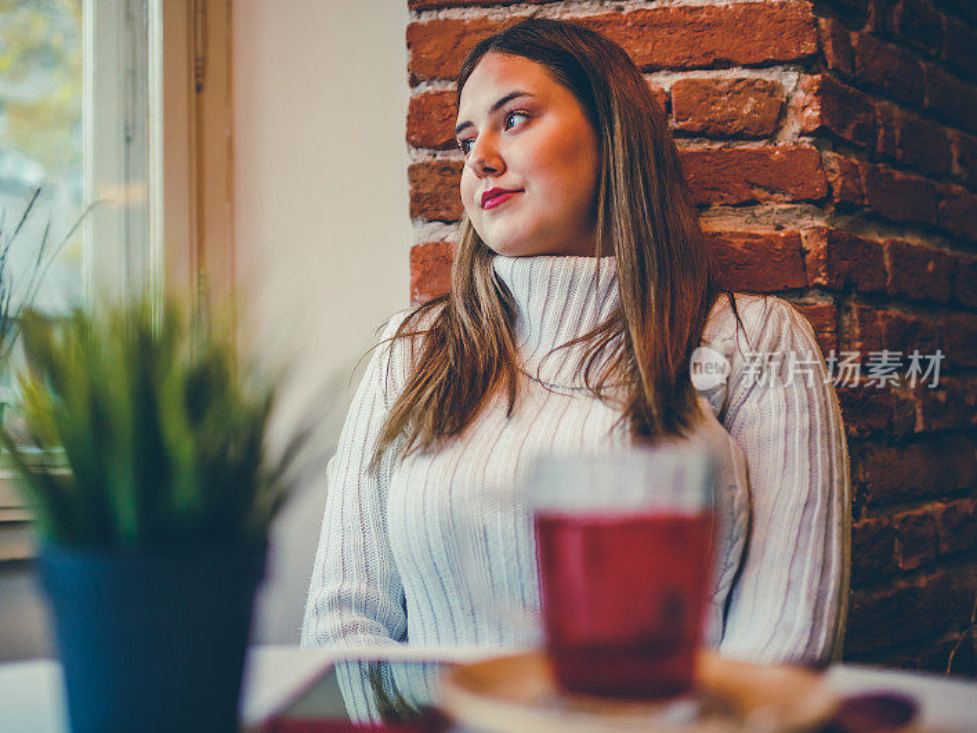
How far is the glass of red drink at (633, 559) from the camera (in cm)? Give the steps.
Endpoints: (622, 450), (622, 699)
Actual size ≈ 10.5 cm
Apparent size = 699 - 450 = 249 px
Focal length ≈ 920 px
Distance from the camera = focal length × actual size / apparent size = 920 × 10.5 / 249 = 38.8 cm
